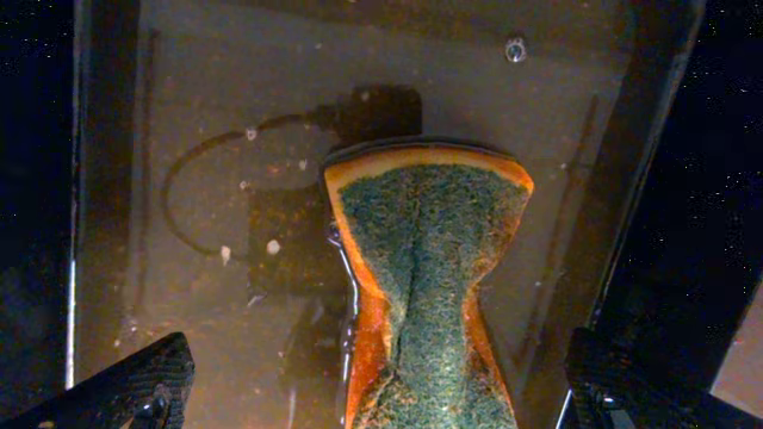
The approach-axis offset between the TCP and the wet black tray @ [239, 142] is 4.4 centimetres.
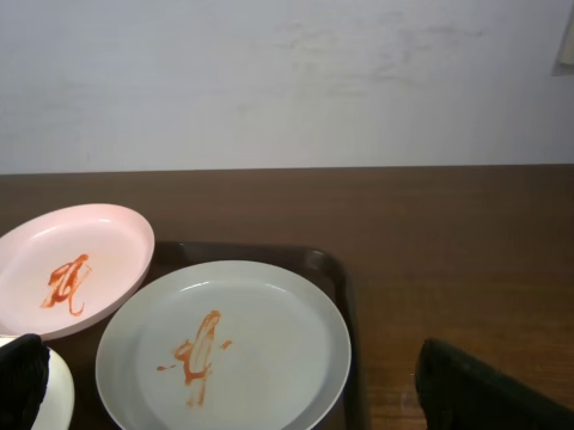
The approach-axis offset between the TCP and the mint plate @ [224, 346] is 16.7 centimetres.
